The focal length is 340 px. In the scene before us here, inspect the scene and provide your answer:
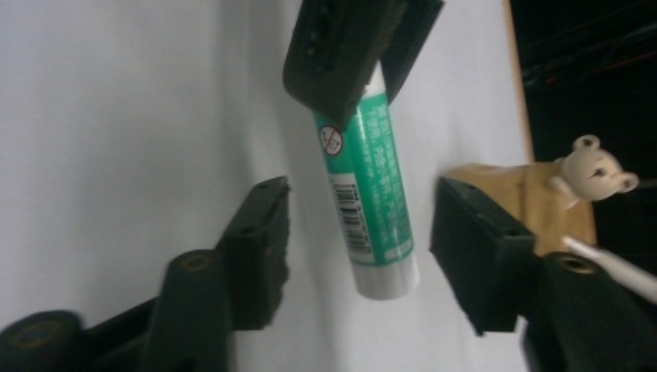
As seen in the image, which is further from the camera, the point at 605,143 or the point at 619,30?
the point at 605,143

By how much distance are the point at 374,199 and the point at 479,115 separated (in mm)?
277

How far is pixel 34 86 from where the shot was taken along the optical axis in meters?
0.097

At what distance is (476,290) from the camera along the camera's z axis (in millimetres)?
80

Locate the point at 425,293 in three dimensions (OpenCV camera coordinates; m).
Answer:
(0.066, 0.074, 0.228)

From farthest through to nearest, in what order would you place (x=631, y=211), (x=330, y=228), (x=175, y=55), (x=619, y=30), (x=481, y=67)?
(x=631, y=211) → (x=619, y=30) → (x=481, y=67) → (x=330, y=228) → (x=175, y=55)

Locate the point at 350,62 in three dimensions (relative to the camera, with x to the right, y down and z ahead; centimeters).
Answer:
(0.6, -3.0, 8.3)

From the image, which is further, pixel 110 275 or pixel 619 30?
pixel 619 30

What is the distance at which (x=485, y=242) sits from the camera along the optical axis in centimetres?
7.5

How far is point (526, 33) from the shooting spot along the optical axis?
1.325 m

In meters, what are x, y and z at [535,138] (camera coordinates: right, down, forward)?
(1.024, -0.231, 1.654)

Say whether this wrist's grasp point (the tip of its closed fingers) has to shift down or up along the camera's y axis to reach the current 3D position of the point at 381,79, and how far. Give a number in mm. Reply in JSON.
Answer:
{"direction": "up", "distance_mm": 38}

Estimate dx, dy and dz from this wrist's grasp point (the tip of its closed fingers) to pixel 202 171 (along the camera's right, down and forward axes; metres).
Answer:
(-0.057, -0.012, 0.017)

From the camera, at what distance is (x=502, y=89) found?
0.396m

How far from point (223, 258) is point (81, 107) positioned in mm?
78

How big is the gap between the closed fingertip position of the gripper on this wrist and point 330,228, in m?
0.064

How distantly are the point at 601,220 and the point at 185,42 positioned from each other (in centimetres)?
176.2

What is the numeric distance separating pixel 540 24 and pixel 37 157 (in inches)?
63.45

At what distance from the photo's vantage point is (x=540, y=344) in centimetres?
6.8

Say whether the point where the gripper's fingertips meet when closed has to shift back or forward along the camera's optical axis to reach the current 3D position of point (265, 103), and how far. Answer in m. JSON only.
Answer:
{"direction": "forward", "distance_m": 0.042}

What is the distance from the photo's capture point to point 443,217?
3.77 inches

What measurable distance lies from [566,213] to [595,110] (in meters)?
1.778

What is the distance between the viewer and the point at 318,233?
0.167 meters

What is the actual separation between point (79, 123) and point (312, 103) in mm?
73

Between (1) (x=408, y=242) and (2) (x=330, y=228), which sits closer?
(1) (x=408, y=242)

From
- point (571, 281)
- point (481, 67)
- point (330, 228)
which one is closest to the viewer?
point (571, 281)

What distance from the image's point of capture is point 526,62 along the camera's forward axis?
4.649 feet
